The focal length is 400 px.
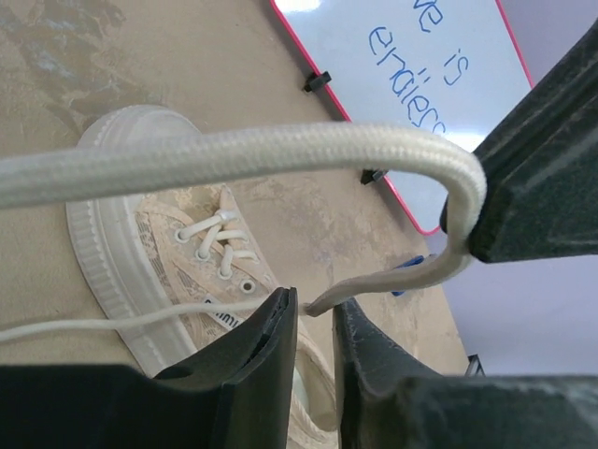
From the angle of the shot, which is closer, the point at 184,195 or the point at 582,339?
the point at 184,195

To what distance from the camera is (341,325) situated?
0.334ft

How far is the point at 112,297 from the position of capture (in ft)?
0.746

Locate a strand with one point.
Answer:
(214, 153)

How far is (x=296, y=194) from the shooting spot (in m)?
0.433

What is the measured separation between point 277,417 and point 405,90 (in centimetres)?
54.4

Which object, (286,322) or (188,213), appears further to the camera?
(188,213)

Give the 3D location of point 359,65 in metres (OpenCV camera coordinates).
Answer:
(0.081, -0.211, 0.532)

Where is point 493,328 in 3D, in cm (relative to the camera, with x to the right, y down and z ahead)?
(35.9, 19.2, 70.5)

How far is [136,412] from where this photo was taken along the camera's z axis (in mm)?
35

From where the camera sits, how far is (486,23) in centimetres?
56.6

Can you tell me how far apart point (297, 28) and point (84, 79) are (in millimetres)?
304

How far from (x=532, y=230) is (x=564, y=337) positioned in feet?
2.447

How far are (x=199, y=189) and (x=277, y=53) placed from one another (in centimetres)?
29.9

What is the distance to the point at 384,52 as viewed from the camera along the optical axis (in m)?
0.537

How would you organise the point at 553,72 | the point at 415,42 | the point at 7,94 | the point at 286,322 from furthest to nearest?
the point at 415,42 → the point at 7,94 → the point at 286,322 → the point at 553,72

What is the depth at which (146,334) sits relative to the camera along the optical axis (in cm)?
22.7

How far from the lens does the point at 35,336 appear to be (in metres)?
0.206
